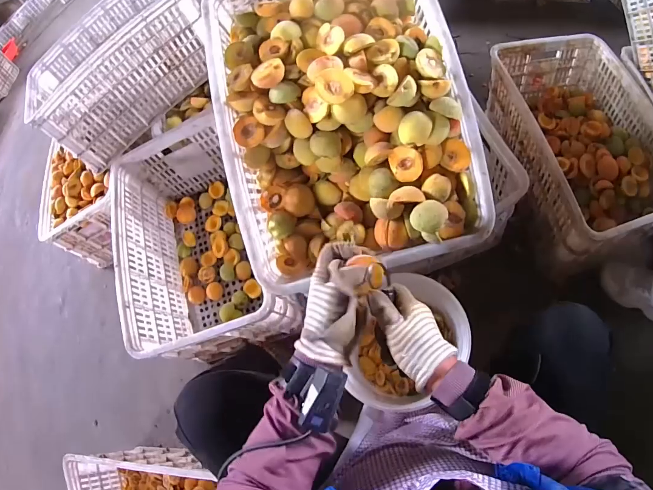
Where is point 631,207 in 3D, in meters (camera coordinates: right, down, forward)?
(0.725, -0.089, 0.666)

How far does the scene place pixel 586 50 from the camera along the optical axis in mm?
709

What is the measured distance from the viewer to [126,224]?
0.838m

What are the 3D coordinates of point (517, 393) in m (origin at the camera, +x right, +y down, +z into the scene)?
(0.198, 0.157, 0.332)

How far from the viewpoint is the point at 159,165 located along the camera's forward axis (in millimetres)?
931

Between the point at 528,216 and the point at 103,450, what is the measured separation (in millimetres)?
1480

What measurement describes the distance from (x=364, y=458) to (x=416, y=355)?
0.200 meters

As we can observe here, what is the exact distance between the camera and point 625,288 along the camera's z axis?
0.694 metres

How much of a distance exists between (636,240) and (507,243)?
0.351m

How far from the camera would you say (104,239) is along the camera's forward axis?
104.8cm

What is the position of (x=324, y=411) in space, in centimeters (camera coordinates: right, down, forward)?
(-0.3, 17.1, 35.8)

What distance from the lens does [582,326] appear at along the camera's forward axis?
420mm

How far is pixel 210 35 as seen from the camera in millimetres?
498

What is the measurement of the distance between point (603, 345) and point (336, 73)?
0.542 metres

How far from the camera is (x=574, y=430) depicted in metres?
0.291

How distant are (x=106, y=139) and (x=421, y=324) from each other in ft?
3.012

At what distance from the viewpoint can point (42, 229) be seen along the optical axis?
0.933 meters
